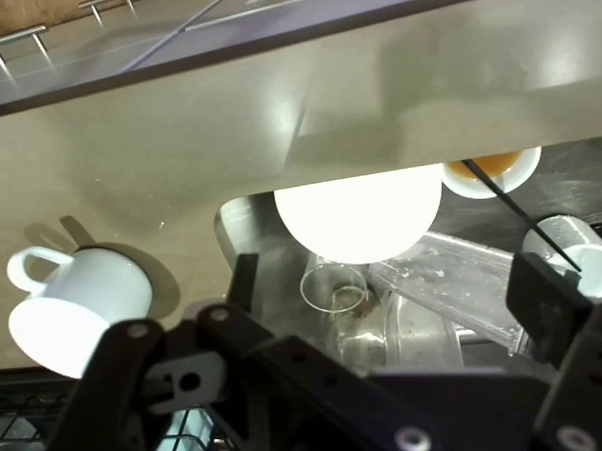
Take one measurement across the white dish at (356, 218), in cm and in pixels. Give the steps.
Physical size: about 15.0 cm
Edge pixels: (290, 232), (438, 207)
Size in pixels = sqrt((438 - 290)^2 + (232 - 207)^2) = 150 px
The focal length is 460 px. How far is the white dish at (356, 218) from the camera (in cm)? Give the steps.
Depth = focal length * physical size / size in pixels = 460 * 15.0 / 150 = 46.0 cm
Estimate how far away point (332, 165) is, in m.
0.309
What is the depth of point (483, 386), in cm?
9.3
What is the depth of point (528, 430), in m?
0.081
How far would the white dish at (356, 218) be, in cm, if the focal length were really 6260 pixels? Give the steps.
Depth = focal length * physical size / size in pixels = 6260 * 15.0 / 150 = 626.0 cm
